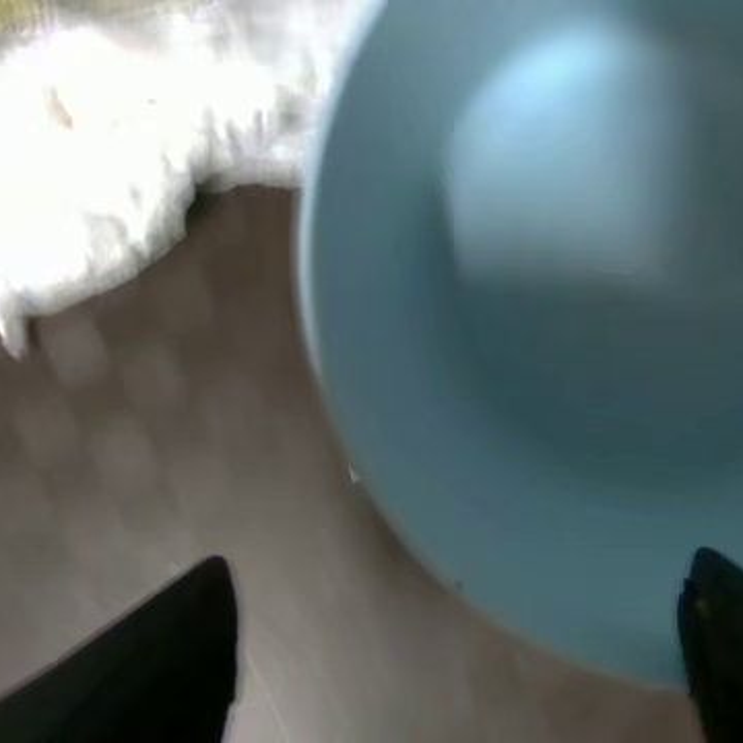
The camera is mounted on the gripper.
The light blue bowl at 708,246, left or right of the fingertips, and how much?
54 mm to the right
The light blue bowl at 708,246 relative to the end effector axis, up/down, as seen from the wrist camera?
37 mm up
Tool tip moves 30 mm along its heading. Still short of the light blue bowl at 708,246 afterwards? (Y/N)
Y
